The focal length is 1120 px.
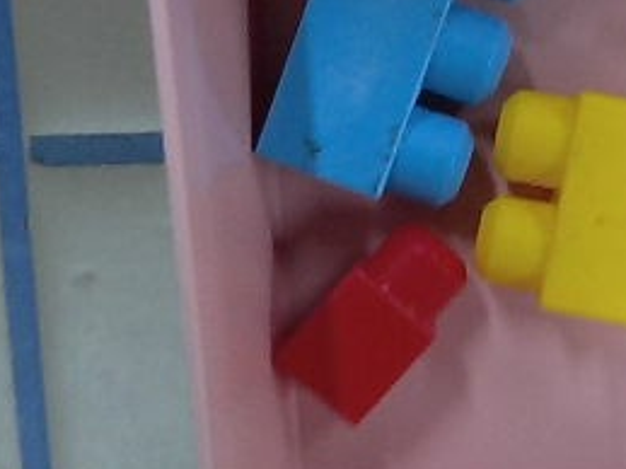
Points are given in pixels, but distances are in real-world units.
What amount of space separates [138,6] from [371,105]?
87mm

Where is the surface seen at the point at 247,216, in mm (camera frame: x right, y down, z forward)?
(-18, -5, 318)

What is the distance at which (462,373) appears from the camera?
357 mm

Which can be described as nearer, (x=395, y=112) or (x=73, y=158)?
(x=395, y=112)

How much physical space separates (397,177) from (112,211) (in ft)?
0.320

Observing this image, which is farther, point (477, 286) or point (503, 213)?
point (477, 286)

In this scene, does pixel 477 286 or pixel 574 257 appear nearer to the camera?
pixel 574 257

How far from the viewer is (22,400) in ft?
1.226

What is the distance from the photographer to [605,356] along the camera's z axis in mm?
352

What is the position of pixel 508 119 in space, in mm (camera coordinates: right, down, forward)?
(57, -34, 325)

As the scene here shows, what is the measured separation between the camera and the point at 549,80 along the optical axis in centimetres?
34.2

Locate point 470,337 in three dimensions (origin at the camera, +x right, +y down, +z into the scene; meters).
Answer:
(0.050, 0.033, 0.356)

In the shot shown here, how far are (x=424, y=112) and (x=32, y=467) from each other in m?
0.176

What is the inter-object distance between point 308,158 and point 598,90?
94 mm

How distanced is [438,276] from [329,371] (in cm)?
4.3

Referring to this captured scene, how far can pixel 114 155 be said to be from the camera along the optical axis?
36.0 centimetres

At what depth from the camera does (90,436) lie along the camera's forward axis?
14.70 inches

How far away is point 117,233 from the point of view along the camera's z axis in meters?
0.363

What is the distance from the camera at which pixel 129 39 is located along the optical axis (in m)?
0.354

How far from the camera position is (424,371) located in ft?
1.176
